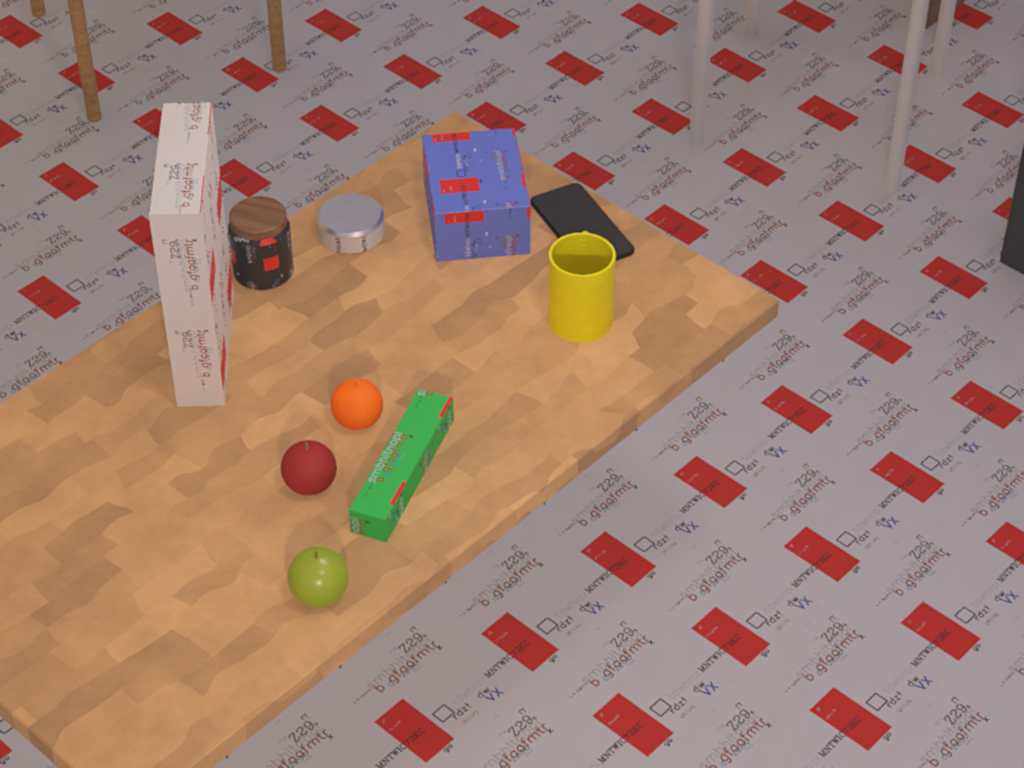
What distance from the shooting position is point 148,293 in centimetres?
394.3

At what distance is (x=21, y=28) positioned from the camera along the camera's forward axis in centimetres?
451.0

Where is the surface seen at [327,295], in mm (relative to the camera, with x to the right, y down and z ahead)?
(-227, -109, 2744)

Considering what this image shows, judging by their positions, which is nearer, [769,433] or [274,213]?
[274,213]

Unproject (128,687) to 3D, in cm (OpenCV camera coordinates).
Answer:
(-39.7, 31.5, 231.4)

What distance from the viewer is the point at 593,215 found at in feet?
9.316

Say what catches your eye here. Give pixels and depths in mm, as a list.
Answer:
- can (350, 223): 2787 mm

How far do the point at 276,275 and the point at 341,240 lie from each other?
100 millimetres

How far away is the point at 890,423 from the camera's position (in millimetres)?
3715

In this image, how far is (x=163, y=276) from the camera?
8.081ft

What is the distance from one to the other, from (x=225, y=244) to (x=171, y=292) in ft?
0.631

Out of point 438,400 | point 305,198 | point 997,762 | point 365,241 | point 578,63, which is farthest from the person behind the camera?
point 578,63

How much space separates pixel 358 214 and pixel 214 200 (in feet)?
0.960

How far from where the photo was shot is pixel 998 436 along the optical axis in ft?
12.118

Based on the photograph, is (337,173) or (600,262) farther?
(337,173)

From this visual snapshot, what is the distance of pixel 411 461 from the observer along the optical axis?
2.491 metres

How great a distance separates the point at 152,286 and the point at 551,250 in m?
1.481

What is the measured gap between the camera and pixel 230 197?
4.132 meters
